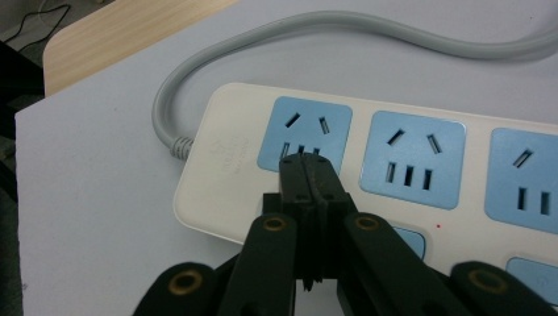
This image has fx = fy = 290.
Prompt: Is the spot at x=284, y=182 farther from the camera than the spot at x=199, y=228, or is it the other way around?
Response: spot at x=199, y=228

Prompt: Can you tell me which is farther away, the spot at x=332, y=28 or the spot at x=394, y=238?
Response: spot at x=332, y=28

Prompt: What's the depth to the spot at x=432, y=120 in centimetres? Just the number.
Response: 10.9

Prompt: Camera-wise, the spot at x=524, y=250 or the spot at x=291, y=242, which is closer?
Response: spot at x=291, y=242

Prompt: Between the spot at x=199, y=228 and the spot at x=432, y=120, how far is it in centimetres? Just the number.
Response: 10.2

